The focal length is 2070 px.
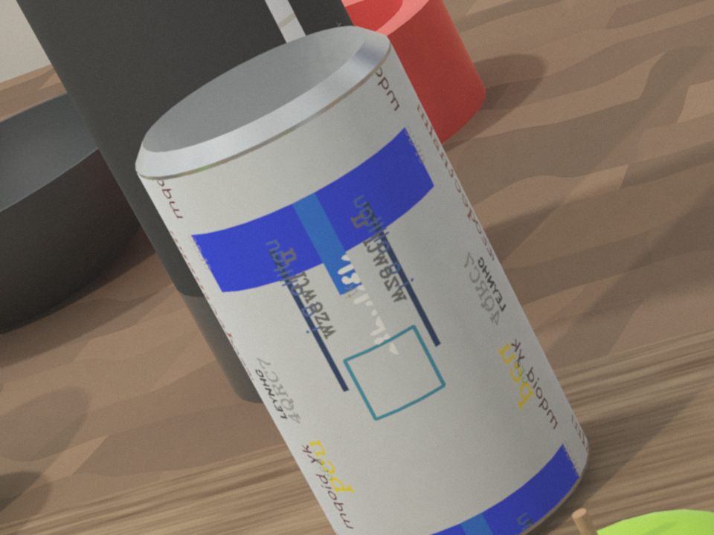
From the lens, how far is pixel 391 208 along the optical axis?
46.1 cm

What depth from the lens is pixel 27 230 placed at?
2.594 feet

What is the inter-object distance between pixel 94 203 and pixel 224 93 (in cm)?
32.6

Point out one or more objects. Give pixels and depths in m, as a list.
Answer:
- can (364, 293): 0.462 m

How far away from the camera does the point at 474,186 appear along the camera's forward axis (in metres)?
0.738

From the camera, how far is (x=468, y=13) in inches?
37.66

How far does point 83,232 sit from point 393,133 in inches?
14.33

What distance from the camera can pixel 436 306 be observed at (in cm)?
46.9

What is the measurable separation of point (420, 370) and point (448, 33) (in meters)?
0.360

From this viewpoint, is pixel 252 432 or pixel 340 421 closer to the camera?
pixel 340 421

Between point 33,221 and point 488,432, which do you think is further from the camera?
point 33,221

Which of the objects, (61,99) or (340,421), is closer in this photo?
(340,421)

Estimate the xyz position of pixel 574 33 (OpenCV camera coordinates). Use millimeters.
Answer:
(89, -96, 849)

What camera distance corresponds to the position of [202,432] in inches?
25.57

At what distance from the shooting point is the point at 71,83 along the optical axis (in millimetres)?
618

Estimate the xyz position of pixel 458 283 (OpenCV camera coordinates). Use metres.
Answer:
(0.023, 0.004, 0.473)

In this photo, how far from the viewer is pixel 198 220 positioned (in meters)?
0.463

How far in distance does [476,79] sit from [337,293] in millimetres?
375
